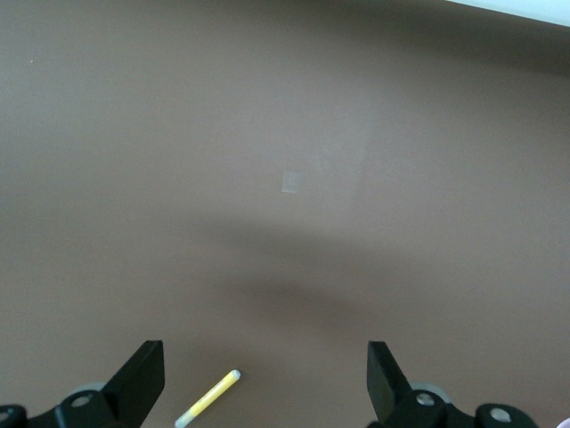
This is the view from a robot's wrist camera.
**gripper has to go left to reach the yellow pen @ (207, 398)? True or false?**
true

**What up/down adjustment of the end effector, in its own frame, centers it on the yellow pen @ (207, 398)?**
24.1 centimetres down

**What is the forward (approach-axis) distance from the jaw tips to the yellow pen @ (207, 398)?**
33.5 centimetres

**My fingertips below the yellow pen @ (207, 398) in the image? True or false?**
false

